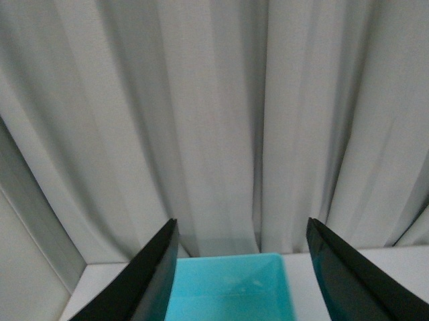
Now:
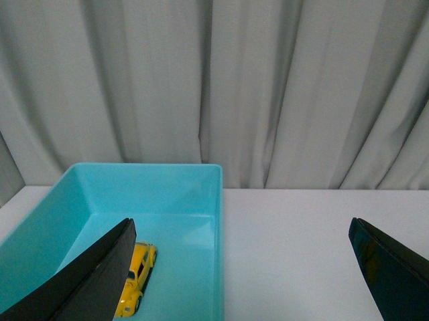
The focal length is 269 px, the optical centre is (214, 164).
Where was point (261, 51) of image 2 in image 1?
[316, 145]
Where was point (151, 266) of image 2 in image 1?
out of view
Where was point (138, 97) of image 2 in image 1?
[191, 192]
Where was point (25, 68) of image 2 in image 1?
[82, 177]
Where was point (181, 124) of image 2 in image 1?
[235, 210]
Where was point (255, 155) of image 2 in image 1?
hidden
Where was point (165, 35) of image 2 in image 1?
[218, 143]
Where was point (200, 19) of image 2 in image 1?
[252, 123]
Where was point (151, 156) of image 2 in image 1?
[204, 235]
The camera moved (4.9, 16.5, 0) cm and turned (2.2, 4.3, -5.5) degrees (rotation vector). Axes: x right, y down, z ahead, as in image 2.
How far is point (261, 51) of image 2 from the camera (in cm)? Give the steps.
Match in image 1: (316, 145)
Lens distortion: small
Without the rotation = (316, 145) rotated by (-2.2, -4.3, 5.5) degrees = (294, 164)
Disparity in y = 164 - 51 = 113 px
Pixels from centre = 164 - 164 = 0 px
Depth = (focal length * move down - pixels from centre * move ahead) / disparity = (269 * 16.5 - 0 * 0) / 113 = (4438.5 - 0) / 113 = 4438.5 / 113 = 39.3 cm
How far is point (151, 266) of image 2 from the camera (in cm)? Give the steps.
Match in image 1: out of view, so can't triangulate
Depth ~ 37.7 cm
